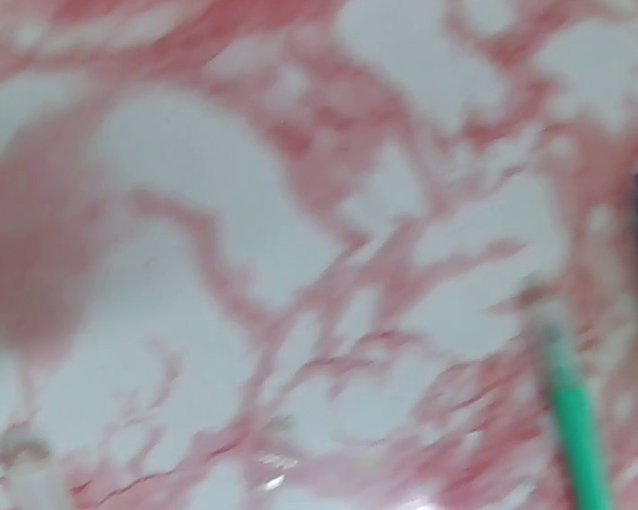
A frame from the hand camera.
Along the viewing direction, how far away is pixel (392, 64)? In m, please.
It's 0.205 meters away.

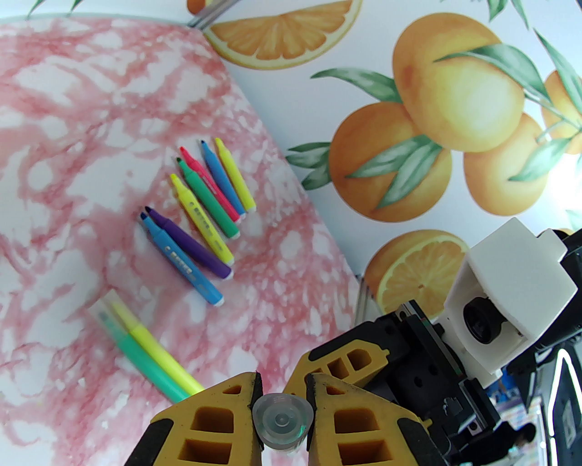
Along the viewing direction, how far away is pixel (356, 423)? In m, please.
It's 0.070 meters away.

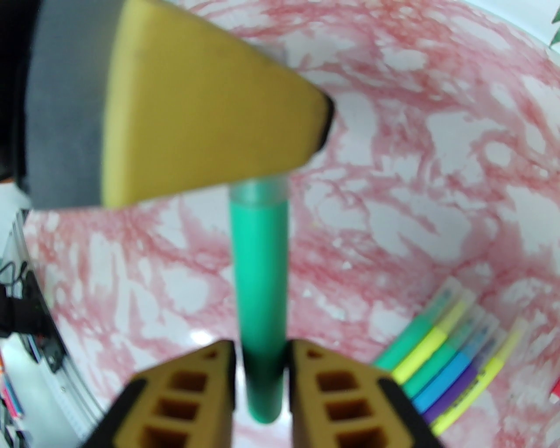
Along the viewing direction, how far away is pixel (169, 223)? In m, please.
It's 0.288 meters away.

